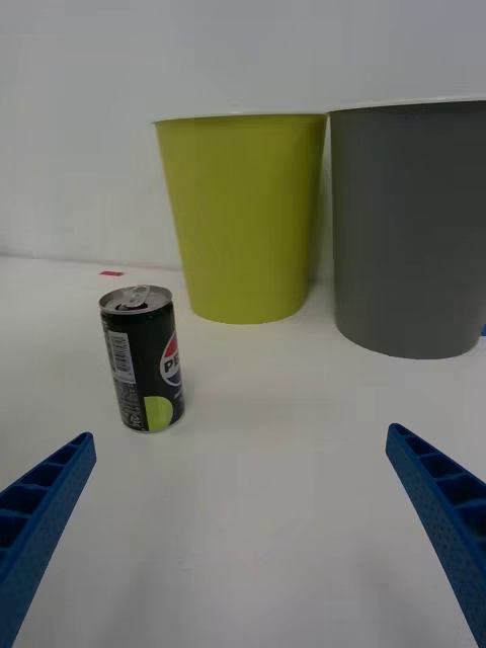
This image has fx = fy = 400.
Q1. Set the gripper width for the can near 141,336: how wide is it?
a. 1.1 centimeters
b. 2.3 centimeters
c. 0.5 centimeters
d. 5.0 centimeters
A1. d

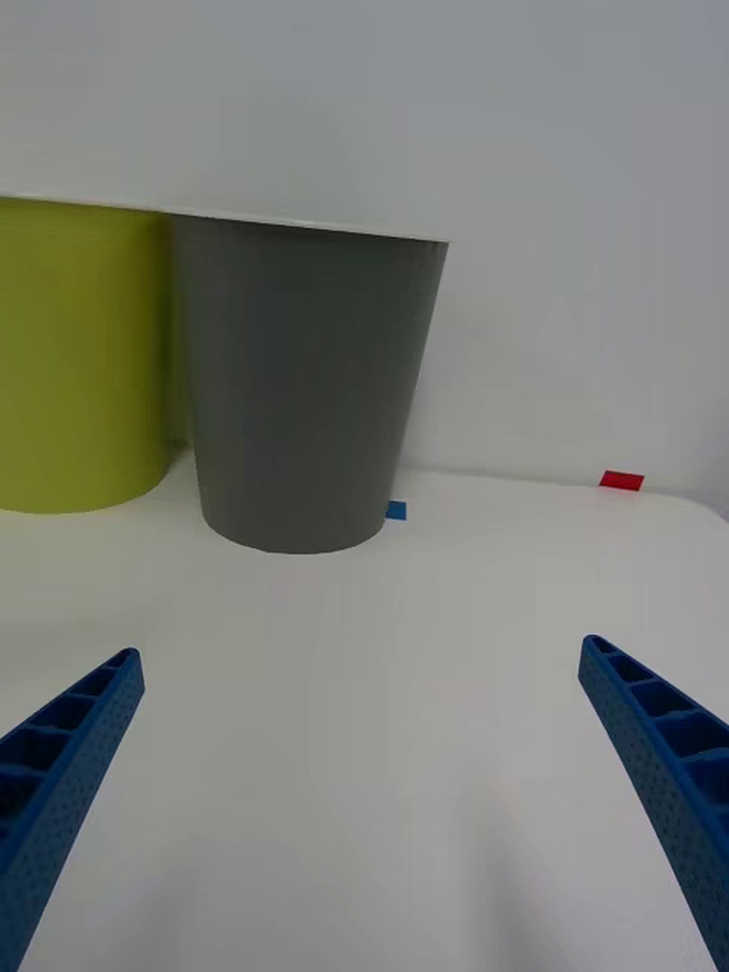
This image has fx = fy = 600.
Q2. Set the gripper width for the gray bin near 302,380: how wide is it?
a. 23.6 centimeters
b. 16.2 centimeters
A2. b

